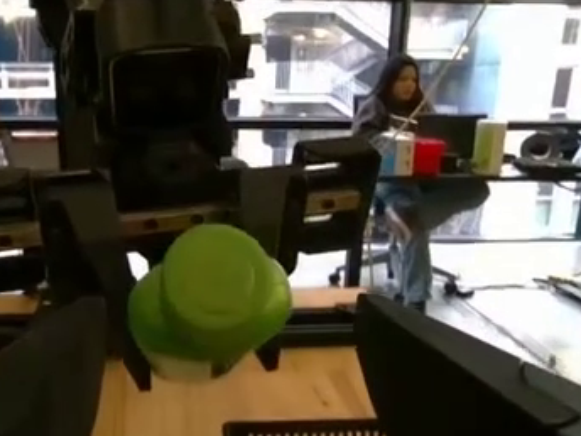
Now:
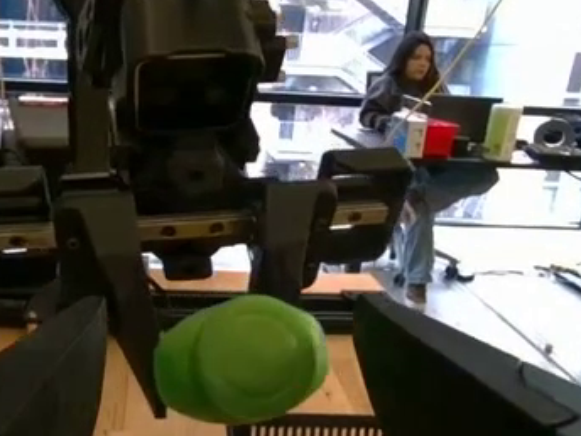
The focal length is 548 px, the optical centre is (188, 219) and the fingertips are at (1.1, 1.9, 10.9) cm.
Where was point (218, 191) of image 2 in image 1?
[194, 182]
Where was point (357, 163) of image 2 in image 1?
[326, 150]
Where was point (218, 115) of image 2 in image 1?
[191, 113]
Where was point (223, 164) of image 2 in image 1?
[198, 156]
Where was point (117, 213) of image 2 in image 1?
[97, 202]
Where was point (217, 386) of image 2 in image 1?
[191, 320]
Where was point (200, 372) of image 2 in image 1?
[169, 319]
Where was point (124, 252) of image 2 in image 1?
[105, 238]
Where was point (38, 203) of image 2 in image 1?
[24, 204]
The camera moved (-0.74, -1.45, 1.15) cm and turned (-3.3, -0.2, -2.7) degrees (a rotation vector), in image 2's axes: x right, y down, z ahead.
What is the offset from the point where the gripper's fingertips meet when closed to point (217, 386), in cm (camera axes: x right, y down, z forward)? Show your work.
Match in image 1: (191, 320)
Lens distortion: small
Without the rotation = (191, 320) rotated by (3.3, 0.2, 2.7) degrees = (189, 288)
Parallax in y = 288 − 386 = -98 px
Pixels from centre = 288 − 219 = 69 px
Depth = (focal length × move down − pixels from centre × move ahead) / parallax = (548 × (-1.45) − 69 × 1.15) / (-98) = (-794.6 − 79.35) / (-98) = -873.95 / (-98) = 8.9 cm
Right of the camera = (x − centre x) × depth / focal length = (217 − 188) × 8.9 / 548 = 0.5 cm
Down from the camera = (y − centre y) × depth / focal length = (386 − 219) × 8.9 / 548 = 2.7 cm
From the fingertips = (right, down, depth) − fingertips = (0.5, 2.7, 8.9) − (1.1, 1.9, 10.9) = (-0.6, 0.8, -2.0) cm
Would the fingertips close on that exact spot? yes
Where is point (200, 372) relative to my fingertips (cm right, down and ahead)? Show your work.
Match in image 1: (169, 319)
Lens distortion: small
Without the rotation = (169, 319) rotated by (3.3, 0.2, 2.7) degrees = (167, 286)
Parallax in y = 286 − 372 = -86 px
Pixels from centre = 286 − 219 = 67 px
Depth = (focal length × move down − pixels from centre × move ahead) / parallax = (548 × (-1.45) − 67 × 1.15) / (-86) = (-794.6 − 77.05) / (-86) = -871.65 / (-86) = 10.1 cm
Right of the camera = (x − centre x) × depth / focal length = (200 − 188) × 10.1 / 548 = 0.2 cm
Down from the camera = (y − centre y) × depth / focal length = (372 − 219) × 10.1 / 548 = 2.8 cm
From the fingertips = (right, down, depth) − fingertips = (0.2, 2.8, 10.1) − (1.1, 1.9, 10.9) = (-0.9, 0.9, -0.8) cm
Would the fingertips close on that exact spot? yes
